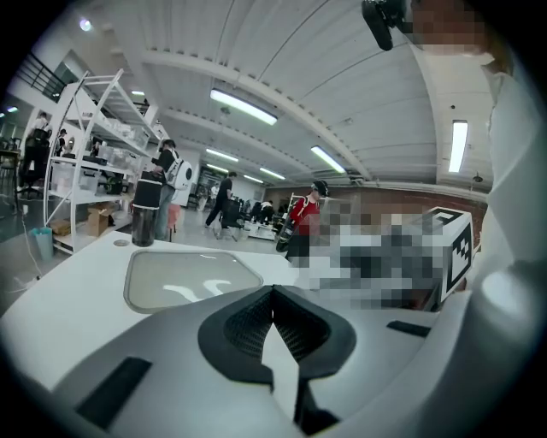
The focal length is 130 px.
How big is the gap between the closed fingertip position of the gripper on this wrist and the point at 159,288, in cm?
30.0

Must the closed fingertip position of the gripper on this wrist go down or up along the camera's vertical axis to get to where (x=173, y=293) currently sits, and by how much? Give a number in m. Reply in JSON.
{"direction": "down", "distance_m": 0.111}

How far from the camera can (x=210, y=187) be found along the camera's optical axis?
17.176 feet

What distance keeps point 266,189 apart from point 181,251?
5.615m

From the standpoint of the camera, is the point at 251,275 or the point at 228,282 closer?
the point at 228,282

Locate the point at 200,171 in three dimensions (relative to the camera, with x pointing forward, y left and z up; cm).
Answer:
(522.5, 324.8, 219.4)

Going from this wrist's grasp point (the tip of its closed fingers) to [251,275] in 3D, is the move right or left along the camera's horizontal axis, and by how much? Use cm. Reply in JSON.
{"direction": "left", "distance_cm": 7.9}

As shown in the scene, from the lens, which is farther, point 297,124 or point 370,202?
point 370,202

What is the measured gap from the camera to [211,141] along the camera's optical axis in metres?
4.255

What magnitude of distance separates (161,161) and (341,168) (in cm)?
369.5

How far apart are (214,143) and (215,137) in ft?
1.856

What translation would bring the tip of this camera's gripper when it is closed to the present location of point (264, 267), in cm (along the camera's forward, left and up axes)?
(42.2, 4.1, -14.8)

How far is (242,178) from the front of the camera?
5237mm

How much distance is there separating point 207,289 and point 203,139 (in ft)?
18.306

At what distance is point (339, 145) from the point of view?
246.4 centimetres

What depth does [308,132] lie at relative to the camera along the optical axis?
2.577 meters

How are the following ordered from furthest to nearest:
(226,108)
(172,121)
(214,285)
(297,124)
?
(172,121)
(297,124)
(226,108)
(214,285)

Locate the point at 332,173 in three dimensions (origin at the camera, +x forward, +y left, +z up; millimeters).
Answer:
(4102, -2055, 1617)

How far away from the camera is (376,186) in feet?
10.116

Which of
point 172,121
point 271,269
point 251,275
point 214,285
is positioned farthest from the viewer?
point 172,121

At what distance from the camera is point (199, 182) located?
5.093 m

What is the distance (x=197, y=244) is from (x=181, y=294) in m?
2.438

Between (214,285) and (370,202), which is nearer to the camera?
(214,285)

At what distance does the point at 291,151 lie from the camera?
377.9 cm

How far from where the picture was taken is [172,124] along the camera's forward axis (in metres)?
3.048

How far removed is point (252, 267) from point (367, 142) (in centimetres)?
323.9

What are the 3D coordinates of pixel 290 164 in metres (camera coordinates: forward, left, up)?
(4.732, -0.681, 2.130)
